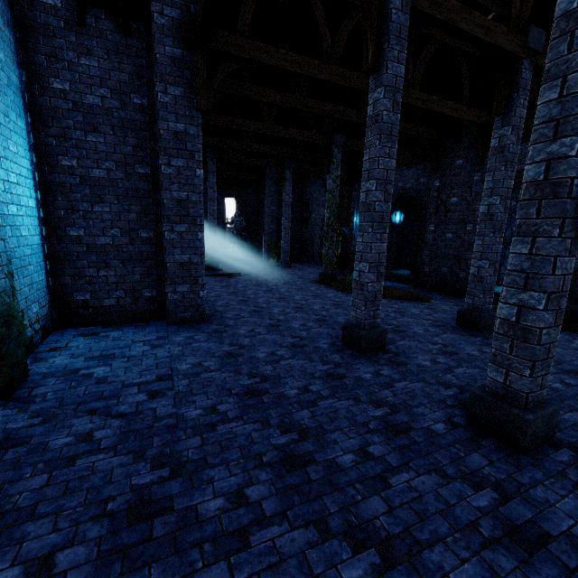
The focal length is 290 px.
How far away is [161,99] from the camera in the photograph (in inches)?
259

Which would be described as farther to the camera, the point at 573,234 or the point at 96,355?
the point at 96,355

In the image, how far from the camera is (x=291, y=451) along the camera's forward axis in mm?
3395

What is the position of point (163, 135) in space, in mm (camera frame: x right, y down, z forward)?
(-2934, -3565, 6730)

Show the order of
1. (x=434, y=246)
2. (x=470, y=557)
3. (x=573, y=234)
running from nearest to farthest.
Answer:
(x=470, y=557)
(x=573, y=234)
(x=434, y=246)

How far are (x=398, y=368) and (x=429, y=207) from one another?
10.4 meters

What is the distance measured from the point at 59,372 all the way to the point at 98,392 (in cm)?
124

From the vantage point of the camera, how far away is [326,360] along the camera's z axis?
19.1 feet

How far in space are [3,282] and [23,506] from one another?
3.15 meters

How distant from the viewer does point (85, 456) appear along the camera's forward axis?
3.22 m

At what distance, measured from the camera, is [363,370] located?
5449 mm

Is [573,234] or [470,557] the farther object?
[573,234]

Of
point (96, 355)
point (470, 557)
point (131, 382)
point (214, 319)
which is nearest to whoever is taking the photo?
point (470, 557)

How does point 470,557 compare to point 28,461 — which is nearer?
point 470,557

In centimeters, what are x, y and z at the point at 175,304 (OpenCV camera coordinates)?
(-297, 41, 756)

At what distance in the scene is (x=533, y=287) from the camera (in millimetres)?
3314

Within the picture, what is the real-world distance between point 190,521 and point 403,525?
6.19ft

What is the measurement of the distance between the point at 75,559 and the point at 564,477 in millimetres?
4729

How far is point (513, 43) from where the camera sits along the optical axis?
643 cm

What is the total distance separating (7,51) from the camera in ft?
17.7

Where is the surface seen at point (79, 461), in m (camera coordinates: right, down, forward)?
(-2.28, 1.88, 3.14)

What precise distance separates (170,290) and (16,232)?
308 centimetres

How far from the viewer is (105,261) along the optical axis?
7.16m
